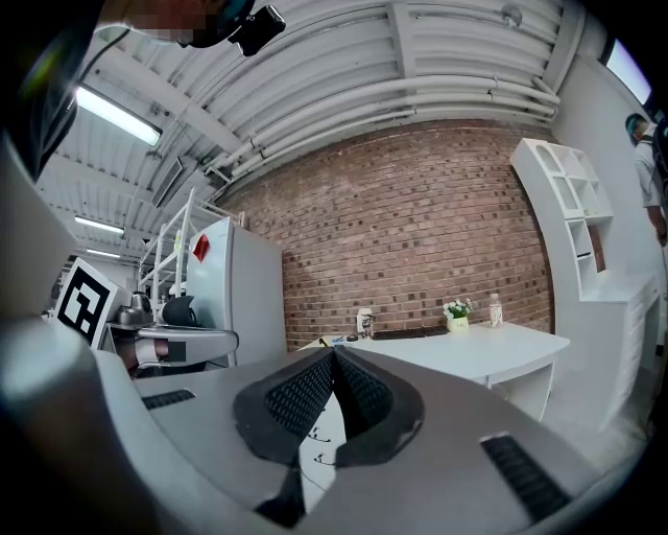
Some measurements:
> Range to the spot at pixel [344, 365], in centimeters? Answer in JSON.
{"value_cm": 9.1}
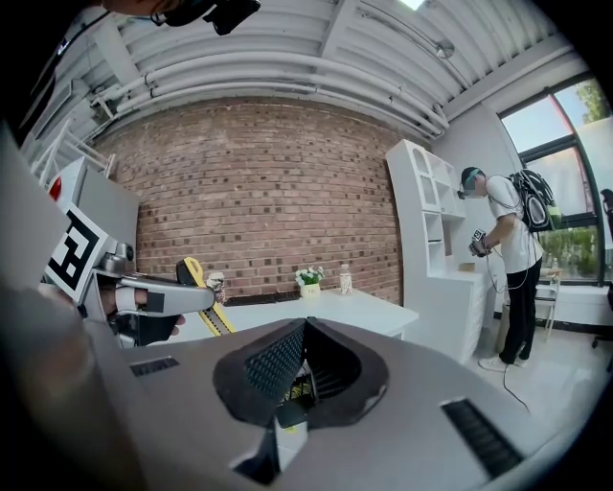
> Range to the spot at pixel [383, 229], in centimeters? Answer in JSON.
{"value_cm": 114.7}
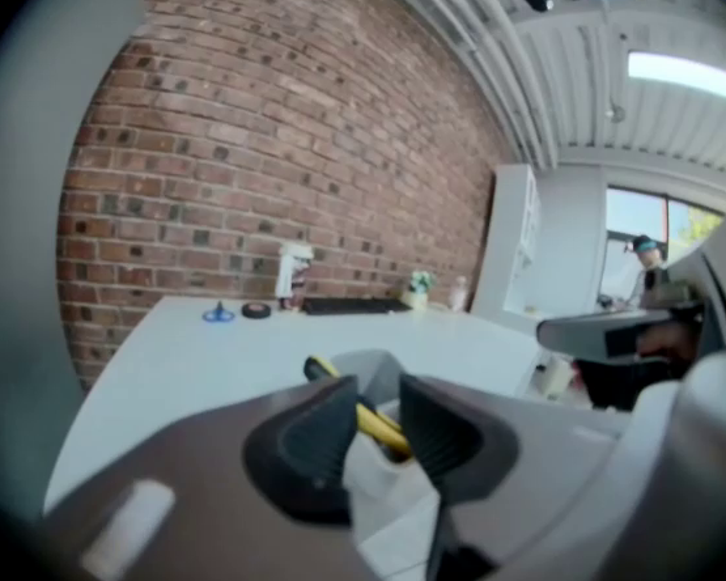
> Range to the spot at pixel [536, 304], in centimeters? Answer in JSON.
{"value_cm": 184.1}
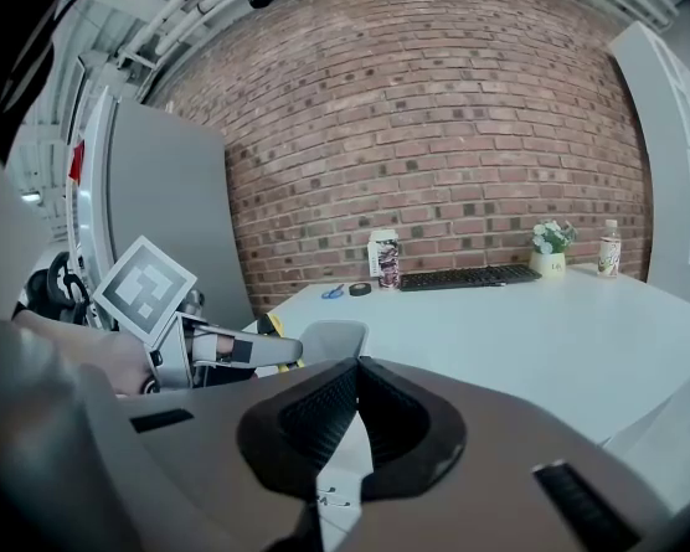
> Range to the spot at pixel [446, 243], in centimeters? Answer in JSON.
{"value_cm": 59.2}
